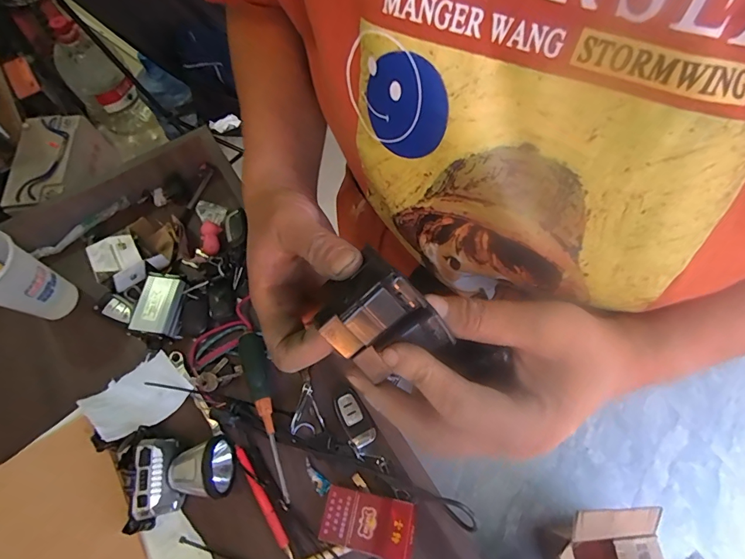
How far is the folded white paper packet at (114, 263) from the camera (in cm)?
59.3
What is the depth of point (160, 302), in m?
0.551
